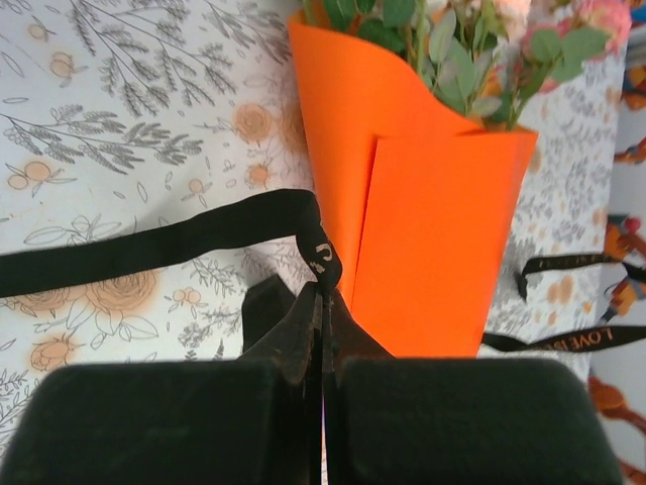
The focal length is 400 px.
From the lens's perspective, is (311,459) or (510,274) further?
(510,274)

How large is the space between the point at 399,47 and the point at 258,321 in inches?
9.37

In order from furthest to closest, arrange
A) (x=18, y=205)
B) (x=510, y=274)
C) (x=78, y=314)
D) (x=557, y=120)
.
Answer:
(x=557, y=120), (x=510, y=274), (x=78, y=314), (x=18, y=205)

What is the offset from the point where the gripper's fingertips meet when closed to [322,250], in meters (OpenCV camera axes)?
(0.000, -0.016, -0.010)

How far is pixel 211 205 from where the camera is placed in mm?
280

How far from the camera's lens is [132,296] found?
0.26 metres

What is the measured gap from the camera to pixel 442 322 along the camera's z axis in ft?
1.24

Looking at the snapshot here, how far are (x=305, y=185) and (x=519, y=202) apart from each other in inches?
12.80

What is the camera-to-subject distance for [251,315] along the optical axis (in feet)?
0.98

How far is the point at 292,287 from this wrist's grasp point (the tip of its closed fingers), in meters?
0.18

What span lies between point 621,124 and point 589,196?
219 mm

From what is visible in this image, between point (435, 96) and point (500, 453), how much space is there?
0.36 m

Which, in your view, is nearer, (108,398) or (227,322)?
(108,398)

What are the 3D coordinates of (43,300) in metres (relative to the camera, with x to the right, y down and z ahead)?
(-0.161, 0.033, 0.228)

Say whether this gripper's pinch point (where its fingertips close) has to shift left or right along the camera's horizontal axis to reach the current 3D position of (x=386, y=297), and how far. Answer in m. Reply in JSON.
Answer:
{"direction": "right", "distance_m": 0.054}

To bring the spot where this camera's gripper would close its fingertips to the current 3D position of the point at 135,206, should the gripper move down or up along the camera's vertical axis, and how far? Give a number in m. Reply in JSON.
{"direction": "up", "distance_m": 0.042}

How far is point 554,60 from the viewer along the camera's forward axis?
1.437 feet

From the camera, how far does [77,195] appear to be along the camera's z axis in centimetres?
23.4

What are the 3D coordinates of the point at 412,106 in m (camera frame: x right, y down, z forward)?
(0.070, -0.102, 0.295)

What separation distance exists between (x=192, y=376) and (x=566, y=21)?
0.58 m

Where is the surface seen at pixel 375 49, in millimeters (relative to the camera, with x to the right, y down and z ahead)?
(36, -124, 251)

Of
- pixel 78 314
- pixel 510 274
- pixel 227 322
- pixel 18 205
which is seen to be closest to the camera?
pixel 18 205

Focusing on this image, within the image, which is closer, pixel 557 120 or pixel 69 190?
pixel 69 190

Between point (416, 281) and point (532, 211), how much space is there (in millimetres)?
275

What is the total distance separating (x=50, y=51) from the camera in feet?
0.73

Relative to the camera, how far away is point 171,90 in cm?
25.9

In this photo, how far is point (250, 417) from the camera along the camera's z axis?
0.03m
